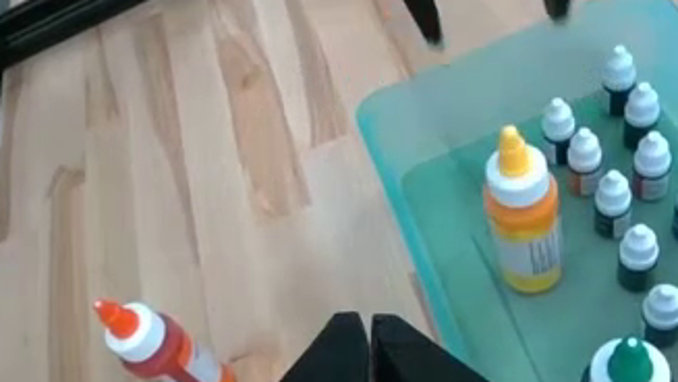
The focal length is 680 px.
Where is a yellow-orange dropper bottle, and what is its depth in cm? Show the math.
Location: (521, 189)
Endpoints: (487, 211), (557, 206)
Size in the image = √((557 − 487)² + (211 − 206)²) = 70 px
Real size ≈ 3.2 cm
Distance from the camera = focal length × real size / size in the image = 680 × 3.2 / 70 = 31.1 cm
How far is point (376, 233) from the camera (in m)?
0.436
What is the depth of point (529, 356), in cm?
36.0
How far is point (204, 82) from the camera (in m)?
0.579
